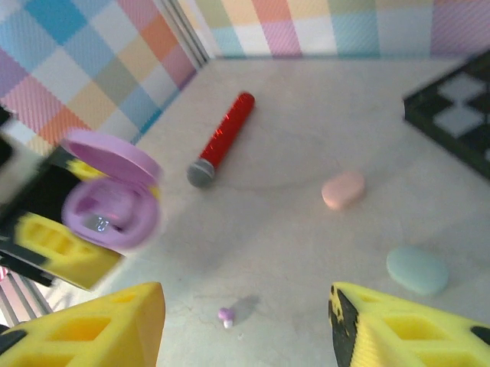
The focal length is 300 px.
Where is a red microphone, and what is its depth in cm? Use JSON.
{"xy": [201, 171], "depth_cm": 52.9}
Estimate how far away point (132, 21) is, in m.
0.740
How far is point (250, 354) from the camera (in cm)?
36.0
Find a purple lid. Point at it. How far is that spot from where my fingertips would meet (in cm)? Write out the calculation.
Where the fingertips would meet: at (246, 297), depth ≈ 9.3 cm
Purple lid: at (108, 153), depth ≈ 15.0 cm
Forward = object depth - fingertip depth = 15.0 - 9.3 = 5.7 cm
Right of the fingertips ≈ -6.8 cm
Down from the fingertips ≈ -5.1 cm
Straight-line distance = sqrt(forward^2 + right^2 + down^2) = sqrt(5.7^2 + (-6.8)^2 + (-5.1)^2) = 10.2 cm
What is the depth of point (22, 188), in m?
0.199
